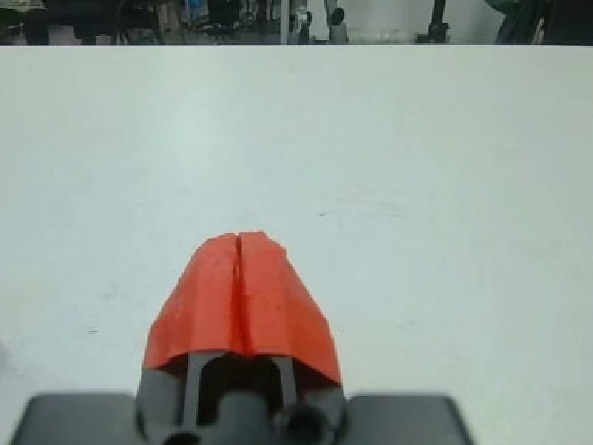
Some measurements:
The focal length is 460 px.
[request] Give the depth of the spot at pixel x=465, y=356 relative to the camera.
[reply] 17.5 centimetres.
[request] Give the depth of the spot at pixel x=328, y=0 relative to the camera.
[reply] 276.4 centimetres.
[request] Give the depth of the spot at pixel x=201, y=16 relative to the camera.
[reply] 349.8 centimetres.
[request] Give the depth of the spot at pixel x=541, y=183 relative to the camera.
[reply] 30.8 centimetres.
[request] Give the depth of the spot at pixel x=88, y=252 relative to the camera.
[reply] 22.7 centimetres.
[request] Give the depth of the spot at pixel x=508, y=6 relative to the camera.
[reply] 279.3 centimetres.
